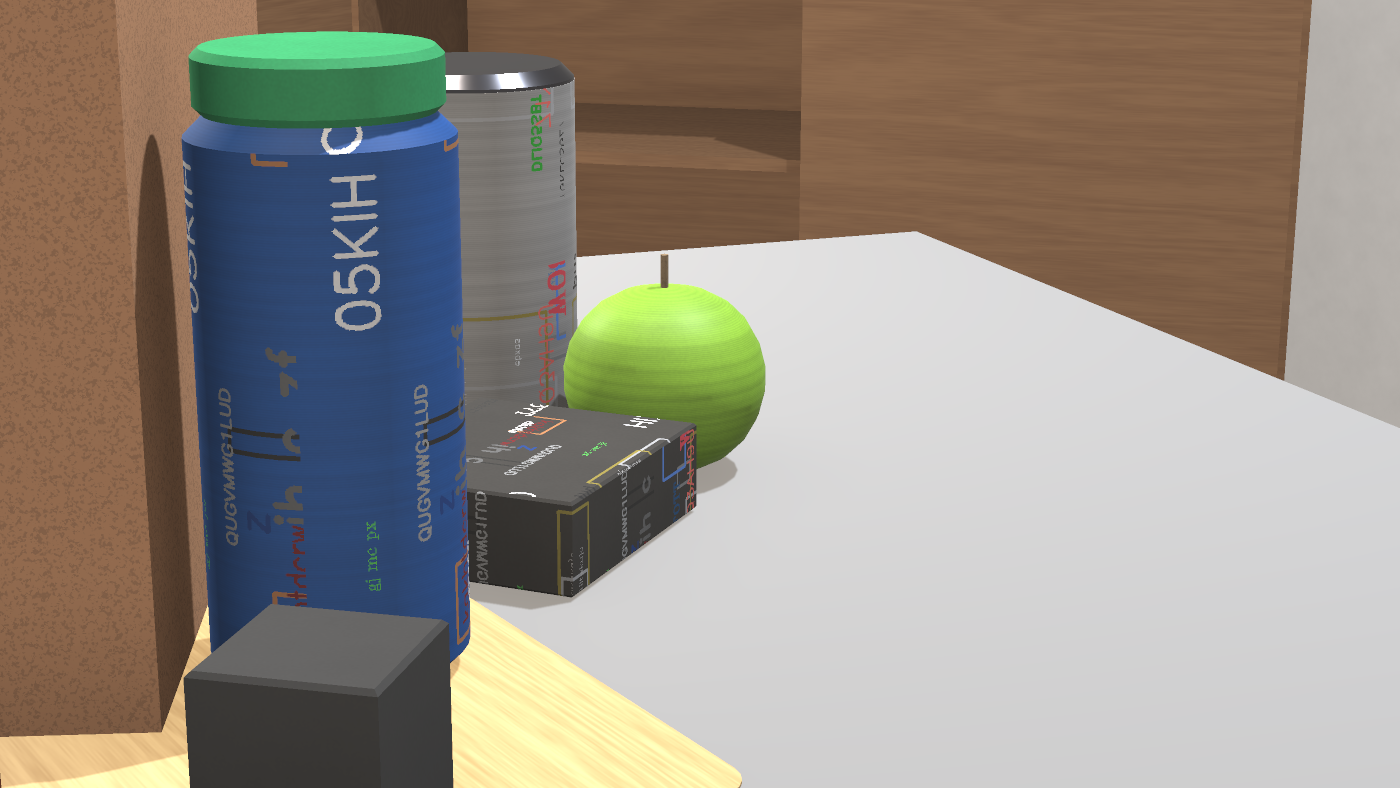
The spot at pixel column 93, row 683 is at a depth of 51.0 cm.
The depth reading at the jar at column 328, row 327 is 50.1 cm.
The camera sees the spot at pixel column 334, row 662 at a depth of 44.9 cm.
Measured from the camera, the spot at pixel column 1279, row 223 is 174.7 cm away.
